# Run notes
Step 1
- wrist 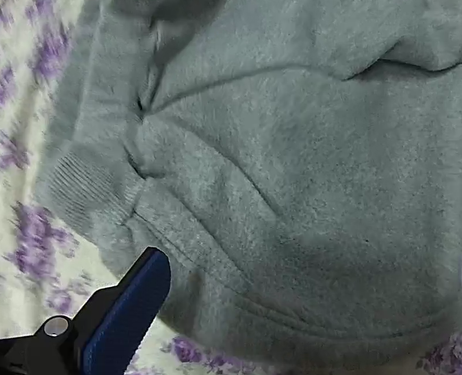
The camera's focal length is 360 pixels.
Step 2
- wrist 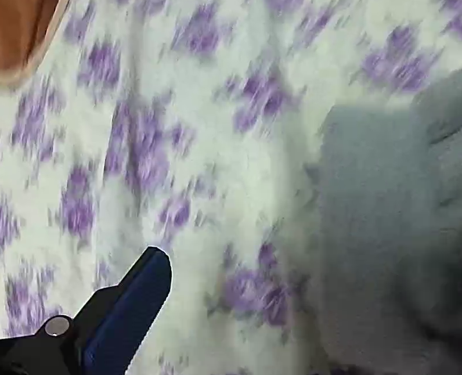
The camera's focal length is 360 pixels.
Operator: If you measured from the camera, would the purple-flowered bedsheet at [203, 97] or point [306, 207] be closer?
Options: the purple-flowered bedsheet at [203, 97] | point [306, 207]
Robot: point [306, 207]
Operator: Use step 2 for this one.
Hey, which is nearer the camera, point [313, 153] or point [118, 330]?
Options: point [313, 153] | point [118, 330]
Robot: point [118, 330]
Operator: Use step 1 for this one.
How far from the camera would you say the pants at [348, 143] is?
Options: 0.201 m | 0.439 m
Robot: 0.201 m
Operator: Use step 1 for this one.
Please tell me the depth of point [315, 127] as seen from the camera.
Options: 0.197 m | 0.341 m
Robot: 0.197 m
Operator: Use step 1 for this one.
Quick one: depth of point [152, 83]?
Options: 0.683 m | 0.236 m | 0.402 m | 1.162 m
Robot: 0.236 m
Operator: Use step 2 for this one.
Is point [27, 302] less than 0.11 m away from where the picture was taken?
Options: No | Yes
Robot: No
